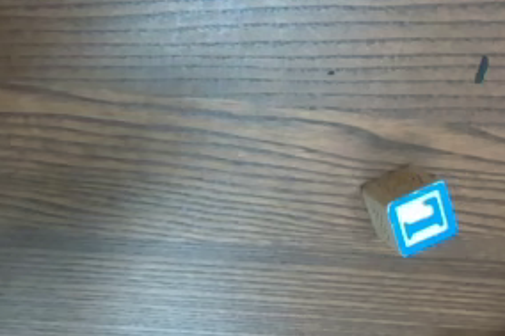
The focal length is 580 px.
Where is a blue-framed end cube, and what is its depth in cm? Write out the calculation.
Pixel: (420, 214)
Opposite edges: (394, 231), (453, 206)
Size in the image = sqrt((453 - 394)^2 + (231 - 206)^2) = 64 px
True size: about 3.1 cm
Depth = focal length * true size / size in the image = 580 * 3.1 / 64 = 28.1 cm
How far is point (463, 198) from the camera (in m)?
0.309
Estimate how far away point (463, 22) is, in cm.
27.9
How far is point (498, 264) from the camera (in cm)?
32.5
